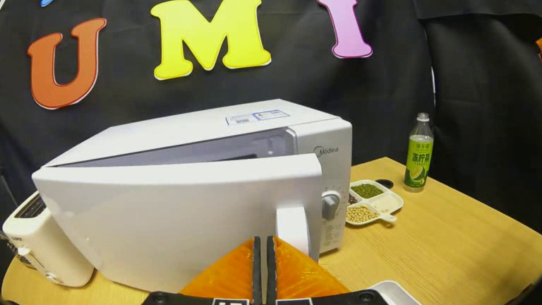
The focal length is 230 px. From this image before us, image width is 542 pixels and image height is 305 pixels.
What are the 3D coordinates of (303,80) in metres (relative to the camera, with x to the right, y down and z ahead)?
(0.095, -0.240, 0.625)

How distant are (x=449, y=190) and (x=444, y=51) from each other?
631 mm

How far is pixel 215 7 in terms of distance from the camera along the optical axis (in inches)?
20.13

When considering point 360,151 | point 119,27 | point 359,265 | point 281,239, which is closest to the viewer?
point 281,239

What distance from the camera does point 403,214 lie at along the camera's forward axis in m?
0.385

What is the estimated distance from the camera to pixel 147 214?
0.149 m

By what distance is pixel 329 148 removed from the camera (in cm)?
23.9

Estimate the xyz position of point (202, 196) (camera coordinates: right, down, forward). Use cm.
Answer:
(-4.5, 3.4, 14.3)

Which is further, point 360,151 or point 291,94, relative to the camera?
point 360,151

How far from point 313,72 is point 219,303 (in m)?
0.668

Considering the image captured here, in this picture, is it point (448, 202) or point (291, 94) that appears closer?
point (448, 202)

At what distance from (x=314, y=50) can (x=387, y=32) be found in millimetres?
326

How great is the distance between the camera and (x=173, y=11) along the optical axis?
1.557ft

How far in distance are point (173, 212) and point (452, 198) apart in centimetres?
54.8

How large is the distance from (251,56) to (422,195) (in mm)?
609

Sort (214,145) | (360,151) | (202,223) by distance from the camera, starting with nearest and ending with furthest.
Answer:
(202,223), (214,145), (360,151)

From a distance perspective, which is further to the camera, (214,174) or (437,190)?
(437,190)

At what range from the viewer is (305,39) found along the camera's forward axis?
0.598 meters

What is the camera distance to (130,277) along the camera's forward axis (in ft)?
0.663

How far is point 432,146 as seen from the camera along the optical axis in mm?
403

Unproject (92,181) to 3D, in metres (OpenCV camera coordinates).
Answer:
(-0.142, 0.029, 0.137)

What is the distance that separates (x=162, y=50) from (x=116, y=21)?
0.648ft

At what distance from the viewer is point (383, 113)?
0.713 meters
